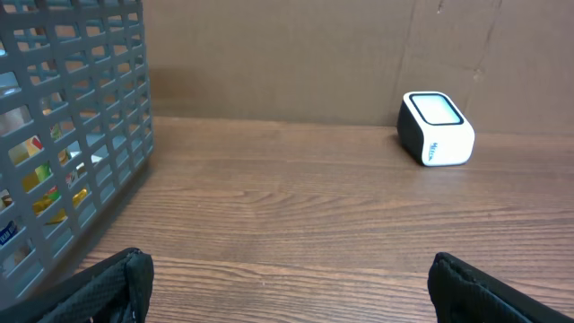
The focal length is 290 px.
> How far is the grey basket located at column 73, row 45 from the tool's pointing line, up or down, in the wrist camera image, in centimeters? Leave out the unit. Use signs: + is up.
5.4
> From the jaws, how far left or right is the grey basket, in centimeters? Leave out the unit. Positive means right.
-17.5
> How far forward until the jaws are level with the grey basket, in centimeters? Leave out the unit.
18.2
